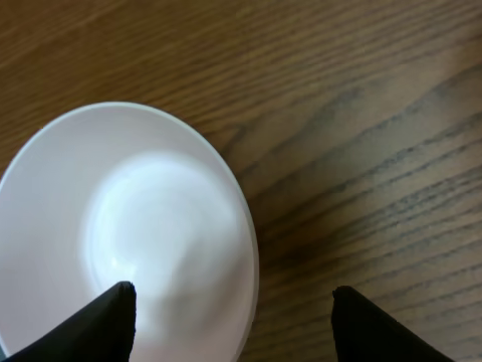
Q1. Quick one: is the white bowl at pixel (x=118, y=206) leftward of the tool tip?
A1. yes

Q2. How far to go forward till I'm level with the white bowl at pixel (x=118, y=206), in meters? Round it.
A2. 0.08 m in the pointing direction.

